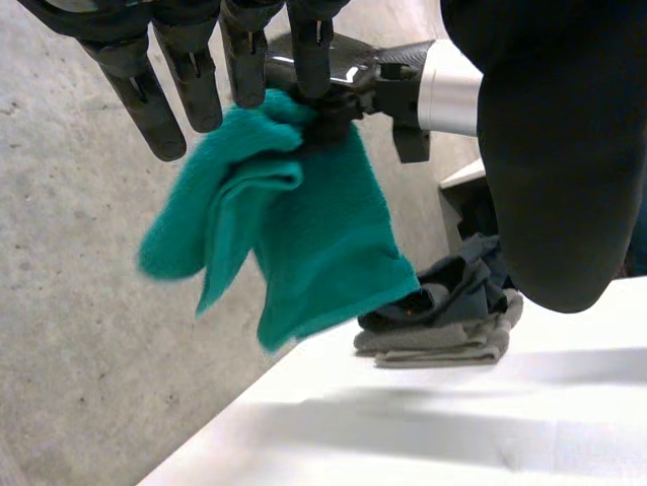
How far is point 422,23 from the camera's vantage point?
6.557ft

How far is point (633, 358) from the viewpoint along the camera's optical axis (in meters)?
0.442

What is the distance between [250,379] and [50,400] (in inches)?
13.54

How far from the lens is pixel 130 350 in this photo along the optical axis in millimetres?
617

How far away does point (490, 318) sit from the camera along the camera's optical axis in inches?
22.83

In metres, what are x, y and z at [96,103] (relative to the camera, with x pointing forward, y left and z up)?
(0.658, 0.376, 0.231)

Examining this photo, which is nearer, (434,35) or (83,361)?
(83,361)

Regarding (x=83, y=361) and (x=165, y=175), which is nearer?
(x=83, y=361)

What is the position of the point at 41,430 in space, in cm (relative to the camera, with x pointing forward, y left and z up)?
(51.1, 36.6, -24.4)

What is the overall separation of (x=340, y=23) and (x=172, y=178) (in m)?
0.943

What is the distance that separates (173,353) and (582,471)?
58.2cm

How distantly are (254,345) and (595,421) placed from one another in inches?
23.10

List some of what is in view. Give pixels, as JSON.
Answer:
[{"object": "teal towel", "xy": [313, 233]}]

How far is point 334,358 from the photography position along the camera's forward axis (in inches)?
29.25

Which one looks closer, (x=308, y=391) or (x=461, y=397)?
(x=461, y=397)

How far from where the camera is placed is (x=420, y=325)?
60.5 centimetres

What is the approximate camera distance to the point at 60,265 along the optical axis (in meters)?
0.567

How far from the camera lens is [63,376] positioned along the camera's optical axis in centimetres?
54.2
